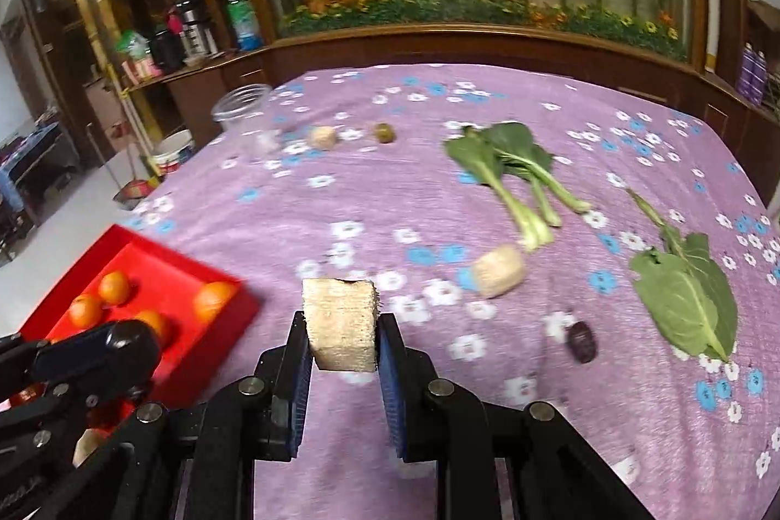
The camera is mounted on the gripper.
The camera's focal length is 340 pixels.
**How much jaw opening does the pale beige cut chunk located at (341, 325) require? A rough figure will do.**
2 cm

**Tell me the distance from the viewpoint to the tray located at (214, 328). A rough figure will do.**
21 cm

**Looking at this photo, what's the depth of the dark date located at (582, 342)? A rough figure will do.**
16 cm

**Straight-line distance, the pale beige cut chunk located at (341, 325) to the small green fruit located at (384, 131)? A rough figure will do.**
32 cm

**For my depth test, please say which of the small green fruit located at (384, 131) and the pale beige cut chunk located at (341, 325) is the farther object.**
the small green fruit

